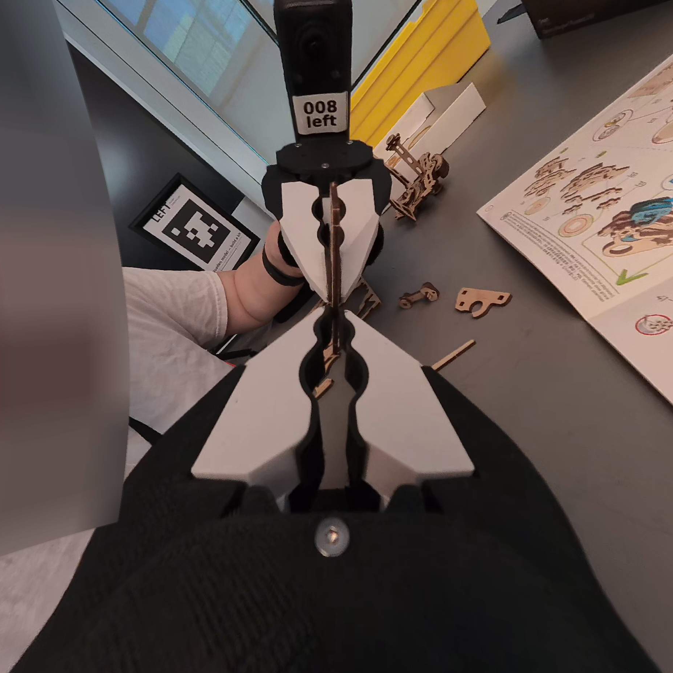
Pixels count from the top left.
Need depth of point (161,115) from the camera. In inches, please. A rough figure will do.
~90 in
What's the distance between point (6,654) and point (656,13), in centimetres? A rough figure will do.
~63 cm
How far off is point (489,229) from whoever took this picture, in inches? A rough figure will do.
~9 in
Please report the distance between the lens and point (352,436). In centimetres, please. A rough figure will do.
~7 cm
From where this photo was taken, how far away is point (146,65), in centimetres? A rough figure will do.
~219 cm
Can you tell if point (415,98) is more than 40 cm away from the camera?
yes
